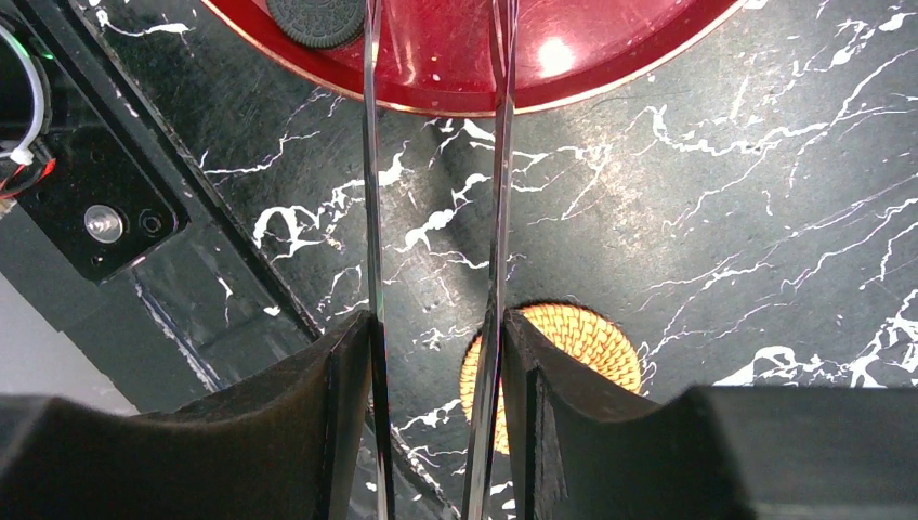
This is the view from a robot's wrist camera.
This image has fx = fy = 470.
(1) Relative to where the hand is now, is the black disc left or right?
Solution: left
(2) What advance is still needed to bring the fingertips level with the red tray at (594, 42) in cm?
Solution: 12.2 cm
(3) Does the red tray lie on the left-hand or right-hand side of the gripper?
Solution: right
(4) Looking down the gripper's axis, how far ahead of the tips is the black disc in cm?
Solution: 12.1 cm
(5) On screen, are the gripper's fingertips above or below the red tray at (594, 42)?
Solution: below
